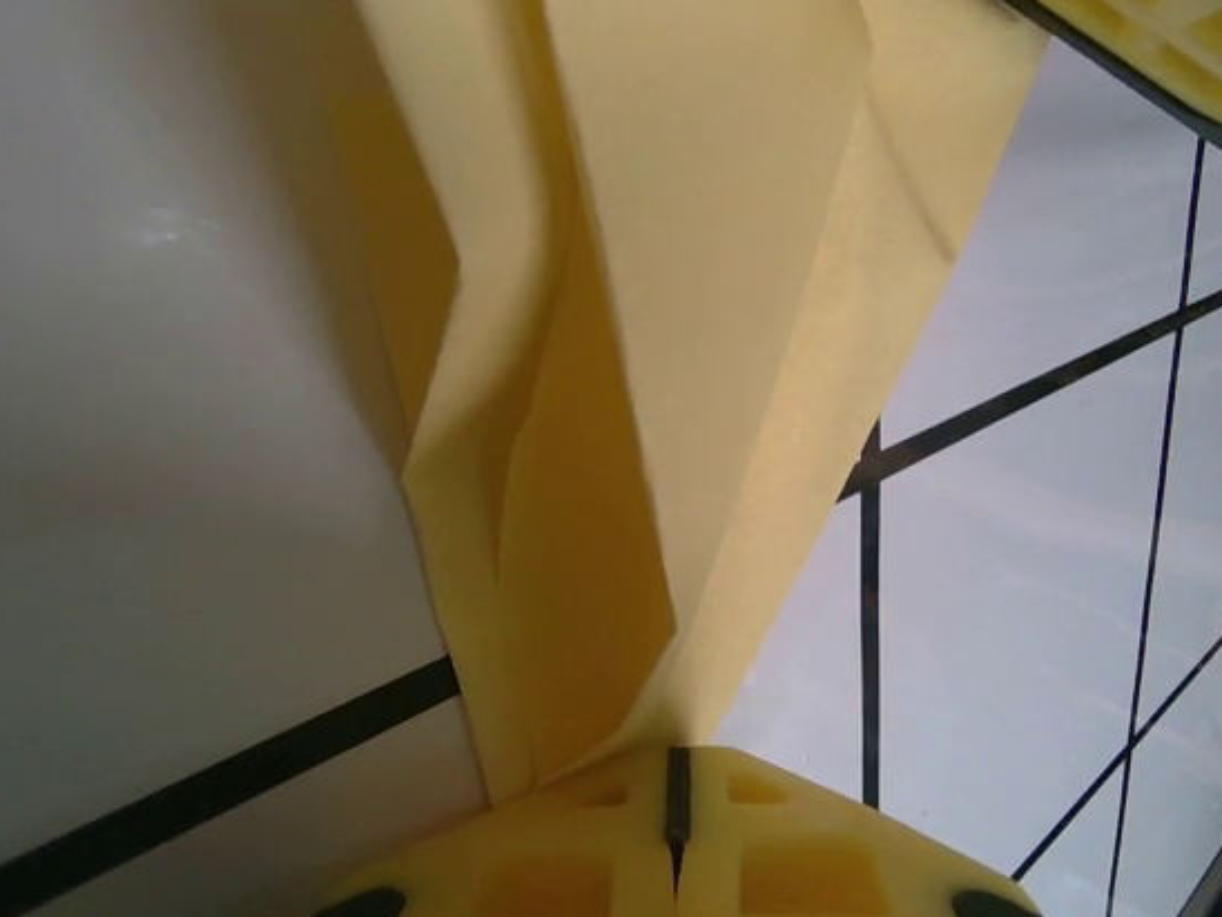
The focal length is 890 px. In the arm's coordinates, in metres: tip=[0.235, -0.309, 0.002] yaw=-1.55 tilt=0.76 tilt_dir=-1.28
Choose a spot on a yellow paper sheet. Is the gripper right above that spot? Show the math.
Yellow paper sheet: at (772, 239)
Where the gripper would land: (664, 782)
Gap right in the image ~ 0.010 m
Gap up in the image ~ 0.057 m
Image right, in the arm's axes = (cos(yaw), sin(yaw)) = (cos(-1.55), sin(-1.55)) = (0.021, -1.000)
Image up, in the arm's axes = (-sin(yaw), cos(yaw)) = (1.000, 0.021)
Move = gap right * image right + gap up * image up = 0.010 * (0.021, -1.000) + 0.057 * (1.000, 0.021) = (0.057, -0.009) m
Goal = tip + move = (0.235, -0.309) + (0.057, -0.009) = (0.292, -0.318) m
Length of the move = sqrt(0.057**2 + (-0.009)**2) = 0.058 m
Lined up (within 0.02 m)? 0.058 >= 0.02, so no
